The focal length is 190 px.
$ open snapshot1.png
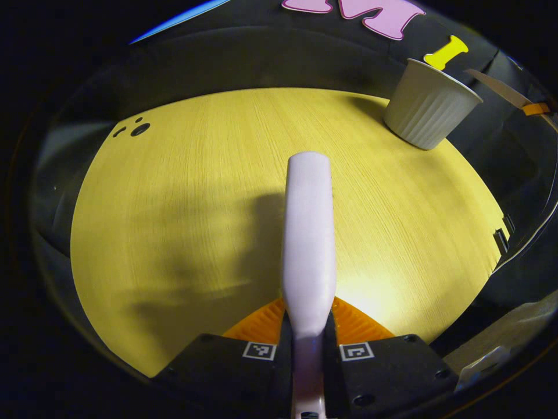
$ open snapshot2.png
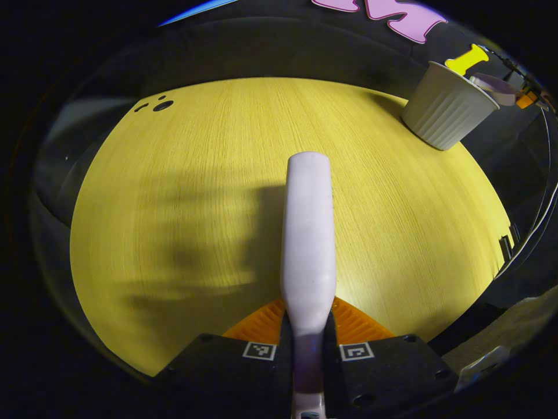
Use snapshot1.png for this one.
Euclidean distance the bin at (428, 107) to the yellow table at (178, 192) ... 46.9 centimeters
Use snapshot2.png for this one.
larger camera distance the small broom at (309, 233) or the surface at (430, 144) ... the surface at (430, 144)
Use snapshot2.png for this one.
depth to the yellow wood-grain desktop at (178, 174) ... 21.9 centimeters
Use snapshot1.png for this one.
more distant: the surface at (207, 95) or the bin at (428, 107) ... the surface at (207, 95)
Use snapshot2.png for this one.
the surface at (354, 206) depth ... 21.1 centimeters
